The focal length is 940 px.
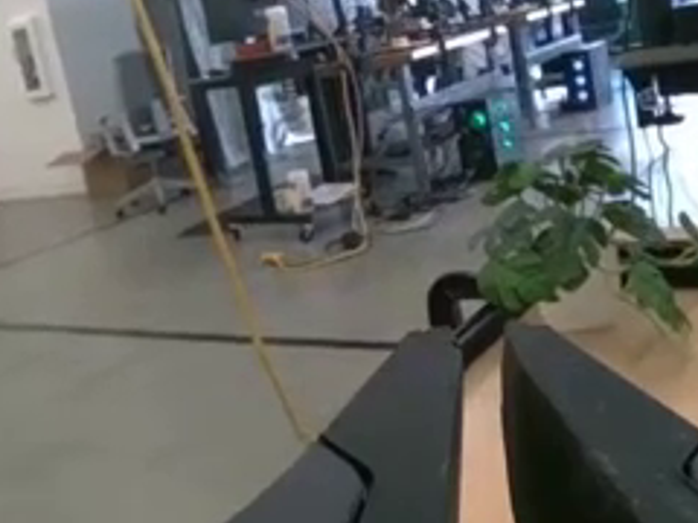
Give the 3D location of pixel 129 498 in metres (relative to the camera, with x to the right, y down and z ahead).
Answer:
(-0.539, 0.579, 2.398)

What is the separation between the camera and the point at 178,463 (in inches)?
99.75

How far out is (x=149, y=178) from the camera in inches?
218.53

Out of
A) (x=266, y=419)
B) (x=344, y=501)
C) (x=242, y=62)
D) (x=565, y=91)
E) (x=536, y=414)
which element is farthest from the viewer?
(x=565, y=91)

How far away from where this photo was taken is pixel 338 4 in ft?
13.821

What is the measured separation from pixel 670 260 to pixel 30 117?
5432 millimetres

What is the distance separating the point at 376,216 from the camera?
14.431 ft

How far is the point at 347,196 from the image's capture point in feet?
14.021

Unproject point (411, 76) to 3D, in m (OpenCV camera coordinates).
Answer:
(0.306, -0.899, 4.511)

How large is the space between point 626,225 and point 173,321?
310.7 cm

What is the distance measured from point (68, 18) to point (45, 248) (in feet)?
4.592

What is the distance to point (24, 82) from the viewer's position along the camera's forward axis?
18.189 feet

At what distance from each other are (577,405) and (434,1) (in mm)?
4815

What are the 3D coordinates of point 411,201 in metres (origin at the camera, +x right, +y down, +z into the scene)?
(0.295, -0.285, 4.394)

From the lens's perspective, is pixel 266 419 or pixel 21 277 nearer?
pixel 266 419

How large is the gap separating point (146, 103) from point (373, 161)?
1.890 meters

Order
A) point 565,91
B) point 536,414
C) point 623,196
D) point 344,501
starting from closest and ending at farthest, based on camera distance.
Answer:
point 344,501, point 536,414, point 623,196, point 565,91

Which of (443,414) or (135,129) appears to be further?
(135,129)

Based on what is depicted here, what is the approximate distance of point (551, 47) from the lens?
4.821 m

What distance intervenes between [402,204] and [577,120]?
1.057 metres

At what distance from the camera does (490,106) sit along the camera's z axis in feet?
14.892

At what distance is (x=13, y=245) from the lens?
5.087 m

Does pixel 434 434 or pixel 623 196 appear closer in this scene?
pixel 434 434
